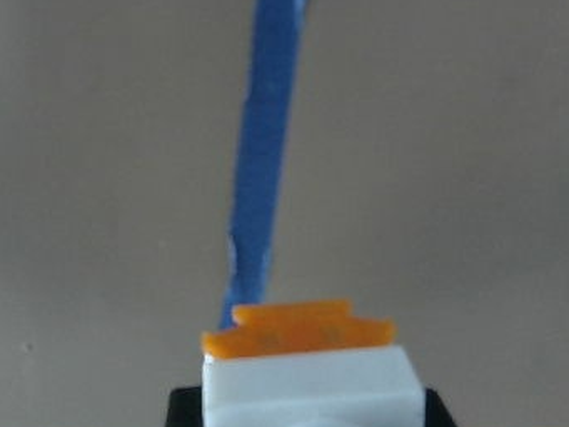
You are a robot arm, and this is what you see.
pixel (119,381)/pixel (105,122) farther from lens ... pixel (119,381)
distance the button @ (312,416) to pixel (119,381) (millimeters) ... 80
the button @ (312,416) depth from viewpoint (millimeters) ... 129
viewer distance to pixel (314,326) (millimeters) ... 153
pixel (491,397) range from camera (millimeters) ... 221
